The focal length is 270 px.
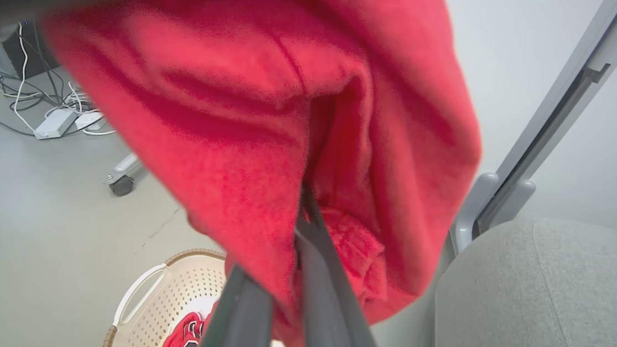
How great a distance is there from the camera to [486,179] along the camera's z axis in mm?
632

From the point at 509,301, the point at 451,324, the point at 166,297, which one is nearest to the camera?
the point at 509,301

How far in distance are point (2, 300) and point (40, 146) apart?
63.0 cm

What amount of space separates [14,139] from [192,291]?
1.039m

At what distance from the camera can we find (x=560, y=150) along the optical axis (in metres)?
0.557

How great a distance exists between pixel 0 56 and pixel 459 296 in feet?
6.588

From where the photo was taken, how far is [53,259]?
58.8 cm

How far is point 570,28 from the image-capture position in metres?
0.437

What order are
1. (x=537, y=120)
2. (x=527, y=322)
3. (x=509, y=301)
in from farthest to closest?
(x=537, y=120), (x=509, y=301), (x=527, y=322)

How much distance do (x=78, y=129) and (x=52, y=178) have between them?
0.952ft

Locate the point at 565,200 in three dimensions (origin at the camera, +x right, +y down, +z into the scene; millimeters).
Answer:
(578, 60, 619)

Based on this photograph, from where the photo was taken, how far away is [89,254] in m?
0.609

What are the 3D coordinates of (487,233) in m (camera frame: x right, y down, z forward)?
(0.290, 0.097, 0.449)

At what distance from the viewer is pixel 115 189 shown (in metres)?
0.741

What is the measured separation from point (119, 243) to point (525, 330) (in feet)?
2.599

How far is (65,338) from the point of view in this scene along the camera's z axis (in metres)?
0.471

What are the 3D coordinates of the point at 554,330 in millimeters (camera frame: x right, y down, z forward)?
(245, 155, 267)

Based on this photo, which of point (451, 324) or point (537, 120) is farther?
point (537, 120)

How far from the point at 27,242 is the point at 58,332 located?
292 millimetres

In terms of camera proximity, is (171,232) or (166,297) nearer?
(166,297)

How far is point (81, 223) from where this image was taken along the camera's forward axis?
2.206 ft

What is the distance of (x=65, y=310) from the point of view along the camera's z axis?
51.0 centimetres
